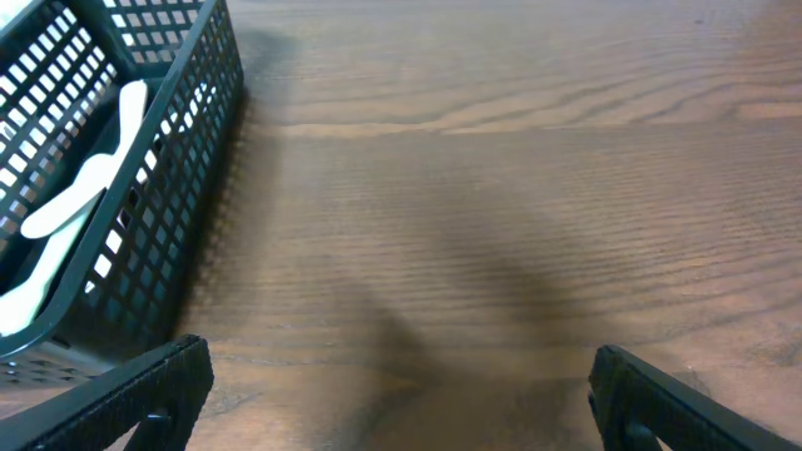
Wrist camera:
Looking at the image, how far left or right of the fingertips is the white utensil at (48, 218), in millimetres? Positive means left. 220
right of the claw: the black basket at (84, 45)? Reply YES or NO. NO
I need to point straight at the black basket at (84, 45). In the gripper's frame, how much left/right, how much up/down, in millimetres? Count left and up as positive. 244, 67
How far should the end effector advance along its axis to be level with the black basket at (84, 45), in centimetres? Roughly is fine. 27
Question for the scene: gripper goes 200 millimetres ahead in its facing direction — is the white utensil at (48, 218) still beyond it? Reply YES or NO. NO
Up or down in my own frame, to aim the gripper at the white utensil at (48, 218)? down
